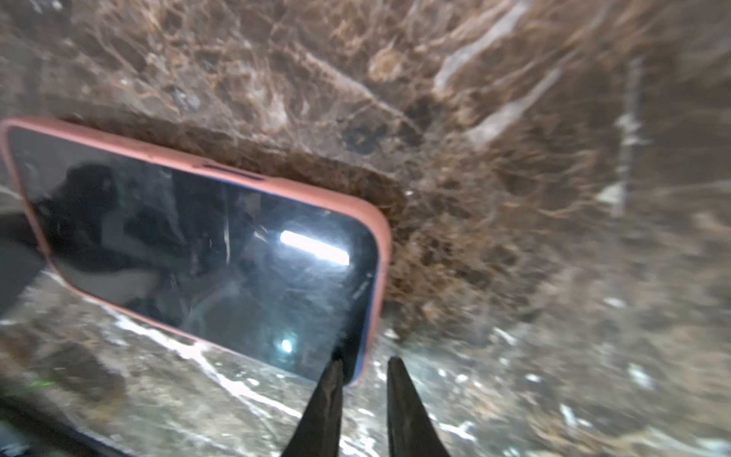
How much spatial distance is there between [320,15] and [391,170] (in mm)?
42

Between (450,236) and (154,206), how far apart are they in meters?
0.099

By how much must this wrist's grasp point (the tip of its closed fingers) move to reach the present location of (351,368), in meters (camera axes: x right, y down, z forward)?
(-0.004, -0.002, 0.000)

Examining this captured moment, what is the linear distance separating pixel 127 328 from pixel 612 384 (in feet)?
0.732

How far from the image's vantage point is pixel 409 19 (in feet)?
0.205

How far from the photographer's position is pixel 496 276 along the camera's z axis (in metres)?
0.081

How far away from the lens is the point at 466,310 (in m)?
0.088

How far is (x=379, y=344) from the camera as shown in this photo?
10.2cm

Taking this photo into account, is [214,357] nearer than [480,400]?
No

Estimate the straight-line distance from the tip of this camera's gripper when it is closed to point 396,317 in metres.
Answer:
0.023

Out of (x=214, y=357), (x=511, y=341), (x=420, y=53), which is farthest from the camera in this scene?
(x=214, y=357)

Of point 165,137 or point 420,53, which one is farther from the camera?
point 165,137

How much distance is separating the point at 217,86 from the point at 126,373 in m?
0.187

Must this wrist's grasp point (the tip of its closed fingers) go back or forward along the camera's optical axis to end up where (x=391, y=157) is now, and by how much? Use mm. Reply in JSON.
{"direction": "back", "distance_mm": 19}

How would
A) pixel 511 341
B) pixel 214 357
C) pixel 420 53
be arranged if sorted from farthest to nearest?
pixel 214 357 → pixel 511 341 → pixel 420 53

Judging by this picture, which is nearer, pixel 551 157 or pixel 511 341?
pixel 551 157

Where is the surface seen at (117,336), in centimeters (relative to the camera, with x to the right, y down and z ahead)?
(-14.5, 6.0, 14.9)

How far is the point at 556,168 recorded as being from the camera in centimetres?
6.6

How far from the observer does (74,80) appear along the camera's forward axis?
0.092m

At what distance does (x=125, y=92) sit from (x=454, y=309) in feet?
0.441

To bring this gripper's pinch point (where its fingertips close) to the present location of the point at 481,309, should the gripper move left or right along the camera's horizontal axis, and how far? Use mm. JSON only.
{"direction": "right", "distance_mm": 40}

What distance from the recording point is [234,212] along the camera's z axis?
80mm

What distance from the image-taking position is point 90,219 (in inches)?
3.86

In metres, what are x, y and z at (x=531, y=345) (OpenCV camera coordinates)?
(0.056, 0.038, 0.087)

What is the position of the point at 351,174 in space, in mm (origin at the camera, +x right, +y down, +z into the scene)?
(-5, -15, 80)

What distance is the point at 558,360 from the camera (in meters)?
0.086
